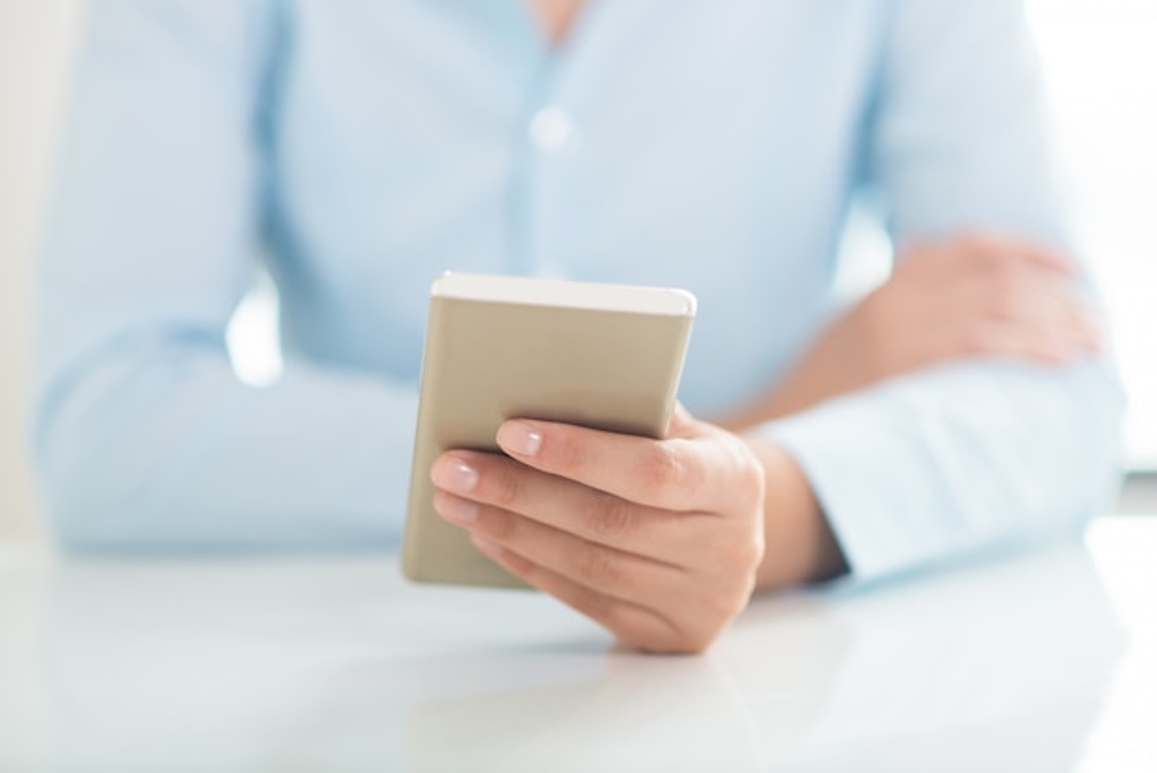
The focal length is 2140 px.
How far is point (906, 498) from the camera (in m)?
0.783
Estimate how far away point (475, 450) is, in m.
0.599
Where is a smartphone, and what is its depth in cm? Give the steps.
Location: (535, 381)
Endpoints: (401, 563), (675, 289)
Apparent span = √((675 − 401)² + (563 − 289)²) = 387 px
Physical span ≈ 10.2 cm
Distance from the camera = focal length × physical span / apparent span = 2140 × 10.2 / 387 = 56.4 cm
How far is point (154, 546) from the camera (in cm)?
84.4
